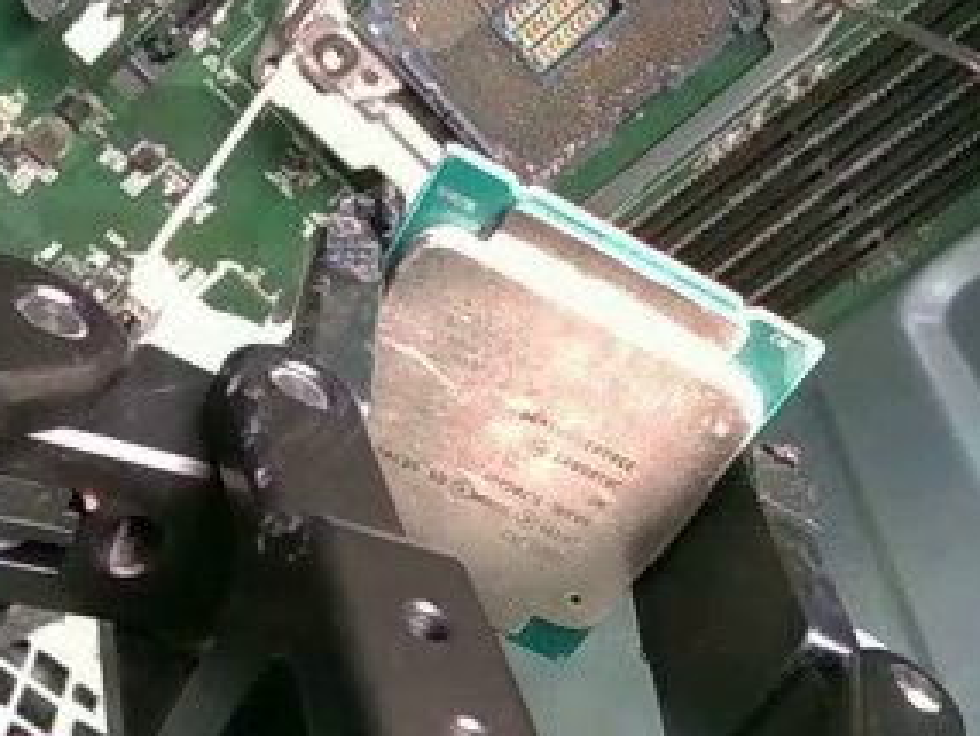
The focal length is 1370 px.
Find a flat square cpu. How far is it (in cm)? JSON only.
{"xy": [565, 441], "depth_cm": 14.4}
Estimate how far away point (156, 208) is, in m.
0.279
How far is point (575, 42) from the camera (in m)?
0.256
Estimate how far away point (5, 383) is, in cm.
9.7
